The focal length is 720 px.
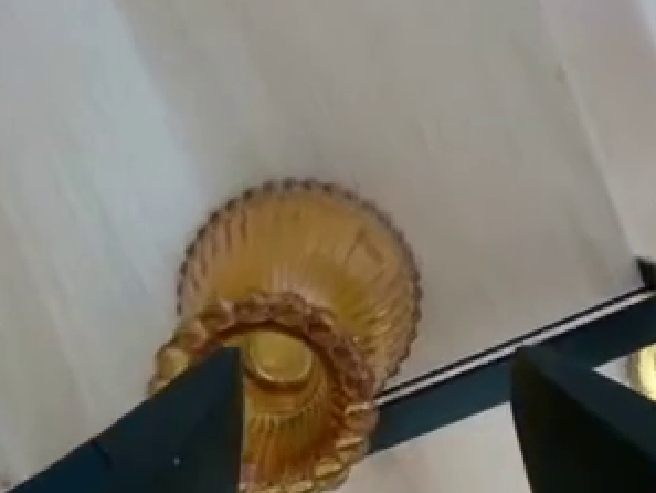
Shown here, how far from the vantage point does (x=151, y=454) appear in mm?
71

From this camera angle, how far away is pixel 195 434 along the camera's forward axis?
7.7cm

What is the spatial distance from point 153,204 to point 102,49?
0.045m

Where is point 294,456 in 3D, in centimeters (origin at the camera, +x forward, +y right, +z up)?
(13.6, -0.6, -4.0)

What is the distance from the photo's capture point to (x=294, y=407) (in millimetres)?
138

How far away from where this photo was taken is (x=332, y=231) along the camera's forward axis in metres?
0.189

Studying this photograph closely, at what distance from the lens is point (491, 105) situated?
199 millimetres

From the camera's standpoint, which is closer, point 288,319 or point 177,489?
point 177,489

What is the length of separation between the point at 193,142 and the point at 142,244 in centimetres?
3.3

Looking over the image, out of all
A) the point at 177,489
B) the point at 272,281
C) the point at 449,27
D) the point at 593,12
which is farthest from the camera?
the point at 593,12

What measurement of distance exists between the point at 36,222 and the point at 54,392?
5.1 cm

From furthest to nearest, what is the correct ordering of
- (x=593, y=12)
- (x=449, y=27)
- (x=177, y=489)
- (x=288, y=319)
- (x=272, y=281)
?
(x=593, y=12) > (x=449, y=27) > (x=272, y=281) > (x=288, y=319) > (x=177, y=489)

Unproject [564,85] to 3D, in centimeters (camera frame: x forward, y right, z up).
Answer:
(19.8, 6.5, 4.4)

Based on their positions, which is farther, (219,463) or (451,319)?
(451,319)

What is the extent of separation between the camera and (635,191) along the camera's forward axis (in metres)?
0.345

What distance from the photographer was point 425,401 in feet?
0.630

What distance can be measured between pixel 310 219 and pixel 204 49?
0.057 m

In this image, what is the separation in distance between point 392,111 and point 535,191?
0.150ft

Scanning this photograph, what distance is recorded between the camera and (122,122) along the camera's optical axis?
8.04 inches

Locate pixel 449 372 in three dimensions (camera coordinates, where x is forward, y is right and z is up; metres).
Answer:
(0.201, 0.034, -0.035)

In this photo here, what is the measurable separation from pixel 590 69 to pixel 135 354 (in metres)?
0.249

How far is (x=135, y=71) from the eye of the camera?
20.2 cm

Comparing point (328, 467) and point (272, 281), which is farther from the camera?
point (272, 281)
